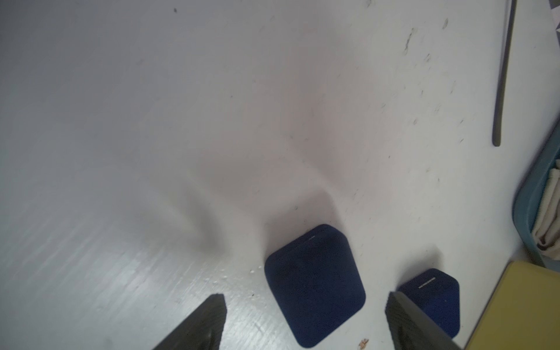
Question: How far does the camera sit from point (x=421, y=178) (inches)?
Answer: roughly 6.6 inches

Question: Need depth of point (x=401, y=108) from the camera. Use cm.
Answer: roughly 15.0 centimeters

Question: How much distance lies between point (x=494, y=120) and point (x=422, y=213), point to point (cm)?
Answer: roughly 11.9 centimeters

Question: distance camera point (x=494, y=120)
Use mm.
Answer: roughly 192 millimeters

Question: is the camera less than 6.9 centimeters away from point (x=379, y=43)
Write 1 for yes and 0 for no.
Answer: 0

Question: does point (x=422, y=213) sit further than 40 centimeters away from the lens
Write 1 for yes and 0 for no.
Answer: 0

